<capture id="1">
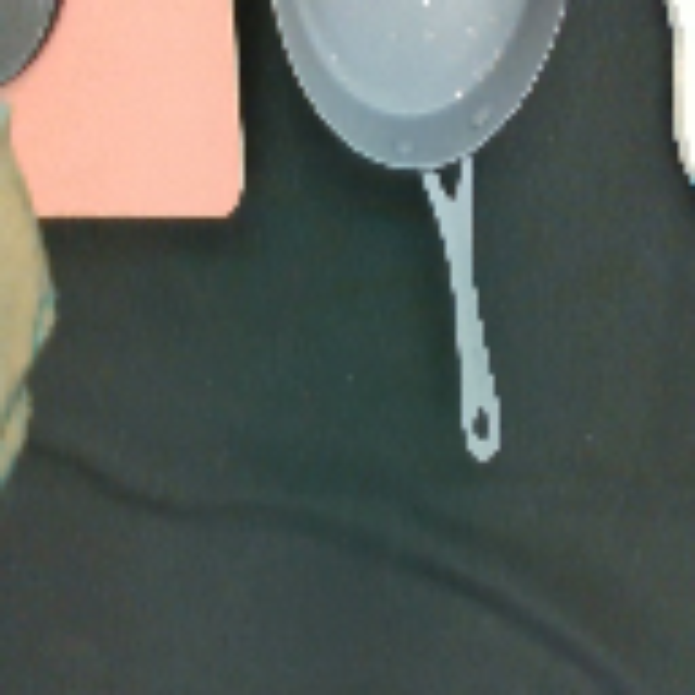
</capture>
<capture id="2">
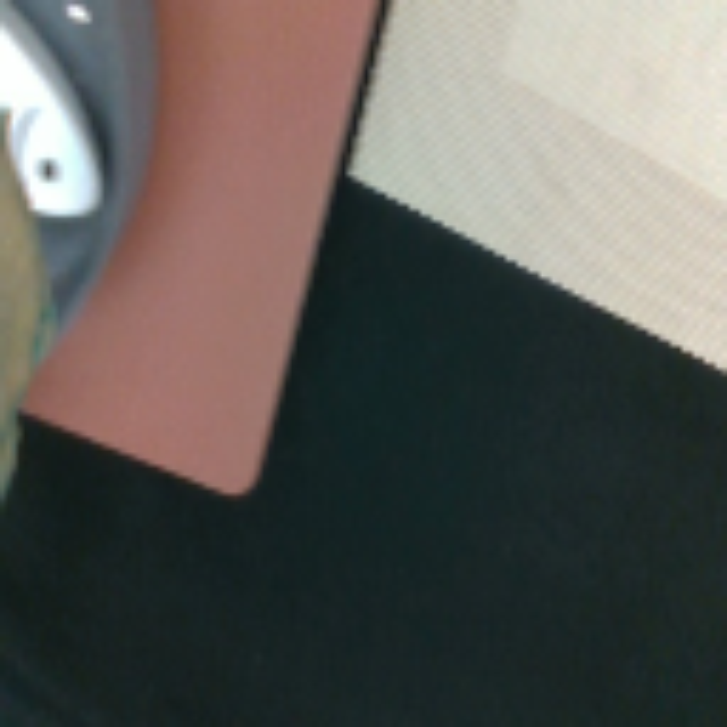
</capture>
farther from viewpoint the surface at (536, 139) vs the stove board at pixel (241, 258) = surface at (536, 139)
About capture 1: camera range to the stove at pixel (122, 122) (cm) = 28.0
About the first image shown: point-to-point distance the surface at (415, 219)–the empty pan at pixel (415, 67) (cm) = 5.3
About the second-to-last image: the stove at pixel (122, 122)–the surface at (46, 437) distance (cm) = 14.5
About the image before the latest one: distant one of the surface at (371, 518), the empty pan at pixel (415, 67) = surface at (371, 518)
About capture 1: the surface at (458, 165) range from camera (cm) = 31.5
